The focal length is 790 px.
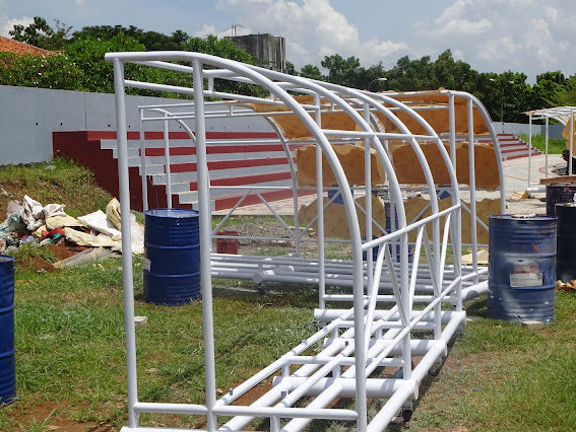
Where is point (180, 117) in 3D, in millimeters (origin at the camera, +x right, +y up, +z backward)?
(-1246, 1146, -9161)

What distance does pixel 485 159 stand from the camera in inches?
354

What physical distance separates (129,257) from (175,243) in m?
4.41

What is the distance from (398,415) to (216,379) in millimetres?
1496

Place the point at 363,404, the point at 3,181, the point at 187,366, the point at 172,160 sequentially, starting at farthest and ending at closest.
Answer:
the point at 172,160 → the point at 3,181 → the point at 187,366 → the point at 363,404

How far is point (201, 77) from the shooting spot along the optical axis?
403 cm

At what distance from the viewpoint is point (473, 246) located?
333 inches

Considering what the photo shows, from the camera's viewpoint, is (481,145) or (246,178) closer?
(481,145)

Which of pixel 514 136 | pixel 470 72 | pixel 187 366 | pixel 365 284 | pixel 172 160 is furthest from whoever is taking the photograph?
pixel 470 72

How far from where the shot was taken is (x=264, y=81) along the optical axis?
4119mm

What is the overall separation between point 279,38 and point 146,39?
12.2m

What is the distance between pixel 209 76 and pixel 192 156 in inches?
548

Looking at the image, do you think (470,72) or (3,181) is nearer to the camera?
(3,181)

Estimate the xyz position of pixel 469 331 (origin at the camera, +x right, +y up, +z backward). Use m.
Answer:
(1.66, -1.05, -7.18)

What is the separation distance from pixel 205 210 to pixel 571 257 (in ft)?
19.5

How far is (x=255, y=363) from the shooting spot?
6250 mm

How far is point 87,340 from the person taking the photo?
696 cm

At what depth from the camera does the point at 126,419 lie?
5.08 metres

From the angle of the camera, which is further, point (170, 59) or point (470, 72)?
point (470, 72)

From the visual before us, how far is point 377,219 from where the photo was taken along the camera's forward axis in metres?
9.70

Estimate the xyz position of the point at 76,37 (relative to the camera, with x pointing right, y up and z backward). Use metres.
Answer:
(-13.05, 11.07, -49.03)

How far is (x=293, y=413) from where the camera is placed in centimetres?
403

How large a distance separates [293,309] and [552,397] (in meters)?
3.55
